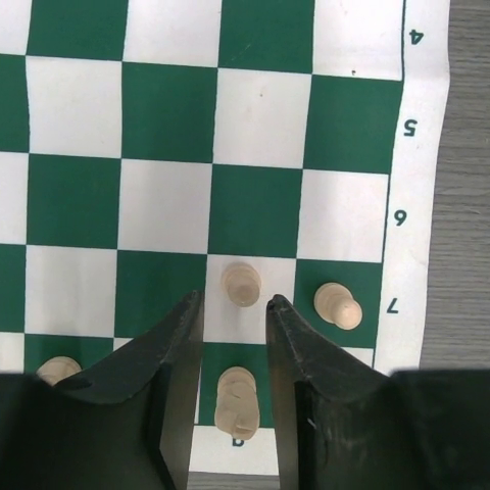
Input: if the hand moves 10 centimetres straight ahead, does it still fall short of the board near (82,150)
(Y/N)
Output: N
Input: Are the gripper and the board near (82,150) aligned to within 3.2 centimetres? (Y/N)
Output: N
